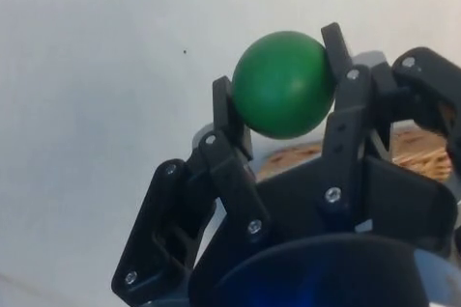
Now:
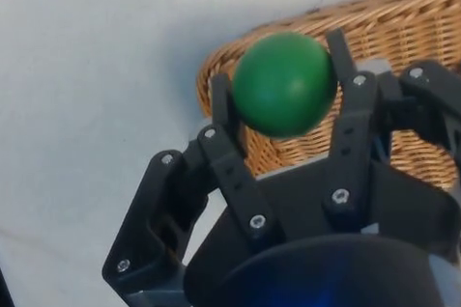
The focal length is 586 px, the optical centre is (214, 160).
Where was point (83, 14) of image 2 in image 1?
[124, 127]
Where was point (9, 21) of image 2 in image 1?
[53, 128]
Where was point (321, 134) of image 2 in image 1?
hidden
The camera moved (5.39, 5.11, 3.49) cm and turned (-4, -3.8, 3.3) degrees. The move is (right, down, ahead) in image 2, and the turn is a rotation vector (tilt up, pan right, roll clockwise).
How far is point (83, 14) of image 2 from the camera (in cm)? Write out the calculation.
Match in image 1: (124, 127)
Lens distortion: small
With the camera's turn undone = (124, 127) rotated by (4, 3.8, -3.3) degrees = (160, 90)
Disparity in x = 160 - 83 = 77 px
Pixels from centre = 160 - 214 = -54 px
Depth = (focal length * move right - pixels from centre * move ahead) / disparity = (586 * 5.39 - (-54) * 3.49) / 77 = (3158.54 - (-188.46)) / 77 = 3347 / 77 = 43.5 cm
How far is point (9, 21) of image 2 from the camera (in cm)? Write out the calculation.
Match in image 1: (53, 128)
Lens distortion: small
With the camera's turn undone = (53, 128) rotated by (4, 3.8, -3.3) degrees = (91, 96)
Disparity in x = 91 - 9 = 82 px
Pixels from centre = 91 - 214 = -123 px
Depth = (focal length * move right - pixels from centre * move ahead) / disparity = (586 * 5.39 - (-123) * 3.49) / 82 = (3158.54 - (-429.27)) / 82 = 3587.81 / 82 = 43.8 cm
